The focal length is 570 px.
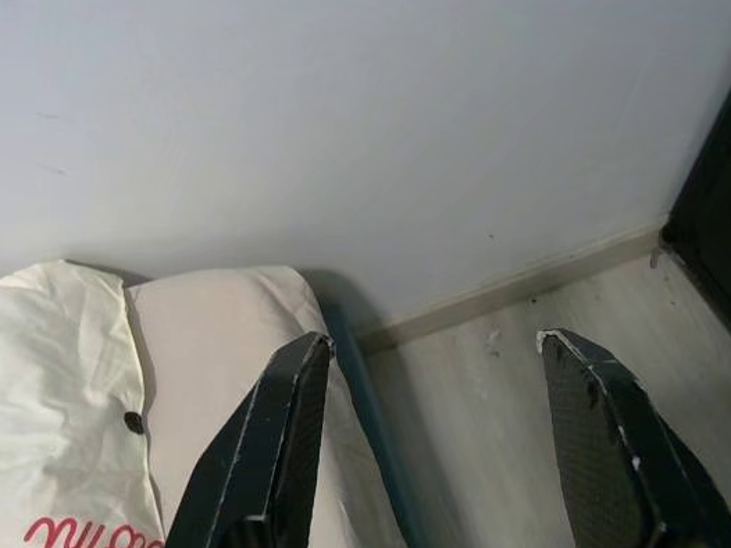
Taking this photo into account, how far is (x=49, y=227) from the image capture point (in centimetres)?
48.1

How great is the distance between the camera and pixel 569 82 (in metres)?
0.515

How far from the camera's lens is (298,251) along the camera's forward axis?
1.980 ft

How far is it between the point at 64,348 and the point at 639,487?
0.464 m

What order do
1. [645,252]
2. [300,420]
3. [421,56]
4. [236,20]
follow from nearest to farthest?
[300,420]
[236,20]
[421,56]
[645,252]

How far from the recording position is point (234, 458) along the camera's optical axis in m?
0.076

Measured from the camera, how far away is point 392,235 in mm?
633

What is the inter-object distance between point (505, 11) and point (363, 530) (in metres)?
0.402

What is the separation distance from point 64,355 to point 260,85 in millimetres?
252

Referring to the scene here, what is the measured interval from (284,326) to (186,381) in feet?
0.293

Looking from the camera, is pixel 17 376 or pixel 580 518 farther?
pixel 17 376

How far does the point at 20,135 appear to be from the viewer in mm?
407

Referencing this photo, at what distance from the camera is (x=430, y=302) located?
804 millimetres

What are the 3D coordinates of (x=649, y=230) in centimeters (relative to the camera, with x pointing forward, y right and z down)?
(80.7, 41.3, -6.3)

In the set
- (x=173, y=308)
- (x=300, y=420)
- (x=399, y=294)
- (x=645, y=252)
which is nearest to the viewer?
(x=300, y=420)

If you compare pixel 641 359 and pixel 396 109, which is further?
pixel 641 359

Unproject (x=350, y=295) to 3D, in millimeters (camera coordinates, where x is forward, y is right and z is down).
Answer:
(720, -17, 27)

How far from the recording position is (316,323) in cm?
52.5

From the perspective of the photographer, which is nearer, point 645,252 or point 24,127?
point 24,127

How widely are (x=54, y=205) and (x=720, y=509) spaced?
497 mm

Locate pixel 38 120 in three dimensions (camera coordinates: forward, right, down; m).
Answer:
(0.402, -0.221, -0.104)

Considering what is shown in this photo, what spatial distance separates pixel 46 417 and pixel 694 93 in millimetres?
662

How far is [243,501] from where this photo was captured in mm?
70
